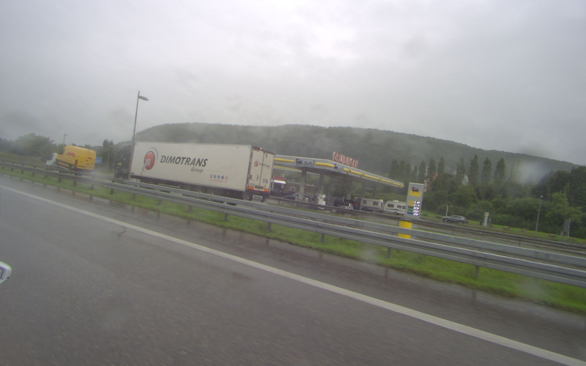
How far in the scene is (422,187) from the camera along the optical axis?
42.7 metres

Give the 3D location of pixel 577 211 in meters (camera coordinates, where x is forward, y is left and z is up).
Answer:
(70.83, -66.51, -4.55)

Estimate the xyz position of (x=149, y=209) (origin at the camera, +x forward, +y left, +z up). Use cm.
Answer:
(1233, 593, -73)

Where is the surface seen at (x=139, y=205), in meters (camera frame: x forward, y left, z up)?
(12.77, 6.55, -0.59)

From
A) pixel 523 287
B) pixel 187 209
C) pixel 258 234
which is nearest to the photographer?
pixel 523 287

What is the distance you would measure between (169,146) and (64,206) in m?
14.5

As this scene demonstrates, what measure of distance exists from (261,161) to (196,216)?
9.51 m

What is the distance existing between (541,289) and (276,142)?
16700mm

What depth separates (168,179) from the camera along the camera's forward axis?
23.6m

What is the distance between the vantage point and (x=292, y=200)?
30.0 m

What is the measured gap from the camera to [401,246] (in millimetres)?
7576

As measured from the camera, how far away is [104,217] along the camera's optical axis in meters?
8.91

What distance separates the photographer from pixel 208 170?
21357mm

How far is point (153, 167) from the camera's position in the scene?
24797 mm

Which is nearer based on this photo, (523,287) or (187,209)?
(523,287)

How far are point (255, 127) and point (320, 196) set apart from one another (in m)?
20.1

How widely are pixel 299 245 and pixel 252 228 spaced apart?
7.22 feet

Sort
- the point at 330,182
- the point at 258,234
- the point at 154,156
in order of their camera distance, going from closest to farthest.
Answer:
1. the point at 258,234
2. the point at 154,156
3. the point at 330,182

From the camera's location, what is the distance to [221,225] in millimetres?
10212

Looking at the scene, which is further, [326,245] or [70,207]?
[70,207]

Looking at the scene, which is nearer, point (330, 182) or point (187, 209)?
point (187, 209)

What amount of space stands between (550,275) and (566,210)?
3517 inches

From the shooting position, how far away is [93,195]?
48.2 feet
